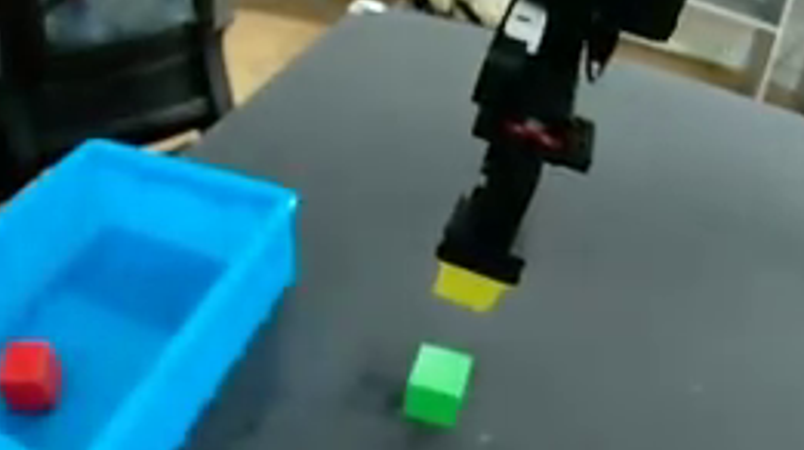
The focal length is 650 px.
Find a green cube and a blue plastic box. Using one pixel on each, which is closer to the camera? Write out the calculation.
Green cube: pixel (435, 392), depth: about 34.1 cm
Blue plastic box: pixel (134, 260), depth: about 43.5 cm
Depths: 34.1 < 43.5
Closer: green cube
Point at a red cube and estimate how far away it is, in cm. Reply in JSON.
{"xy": [32, 374], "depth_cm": 31.6}
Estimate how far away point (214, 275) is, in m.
0.43
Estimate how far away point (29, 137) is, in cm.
111.6
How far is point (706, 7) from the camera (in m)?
2.30
